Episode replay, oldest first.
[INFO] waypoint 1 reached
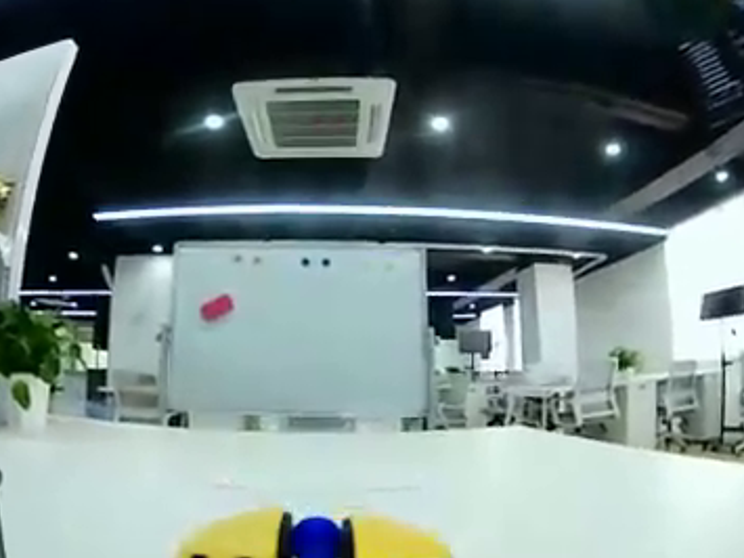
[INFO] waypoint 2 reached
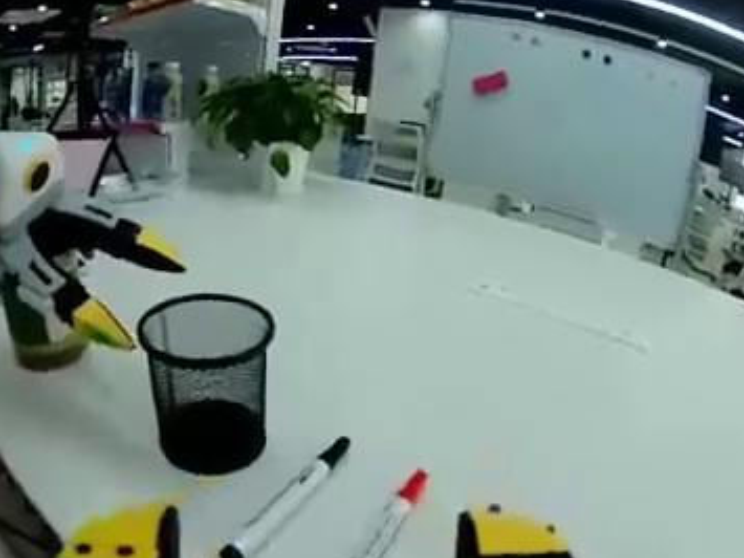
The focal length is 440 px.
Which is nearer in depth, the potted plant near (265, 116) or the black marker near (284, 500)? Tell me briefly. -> I'd say the black marker.
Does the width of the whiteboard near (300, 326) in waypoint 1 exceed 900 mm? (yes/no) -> no
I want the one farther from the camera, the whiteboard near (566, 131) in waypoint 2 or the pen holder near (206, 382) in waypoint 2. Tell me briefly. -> The whiteboard is more distant.
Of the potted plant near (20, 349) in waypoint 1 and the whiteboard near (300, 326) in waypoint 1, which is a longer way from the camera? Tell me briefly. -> I think the whiteboard.
